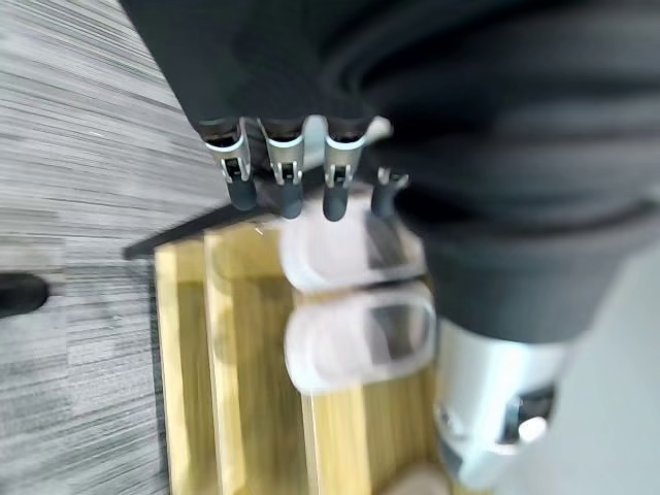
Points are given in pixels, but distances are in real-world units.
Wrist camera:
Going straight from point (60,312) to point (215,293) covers 313 millimetres.
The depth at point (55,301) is 516 millimetres.
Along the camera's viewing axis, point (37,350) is 498 millimetres out.
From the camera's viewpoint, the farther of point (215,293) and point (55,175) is point (55,175).
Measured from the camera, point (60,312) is 521 millimetres away.
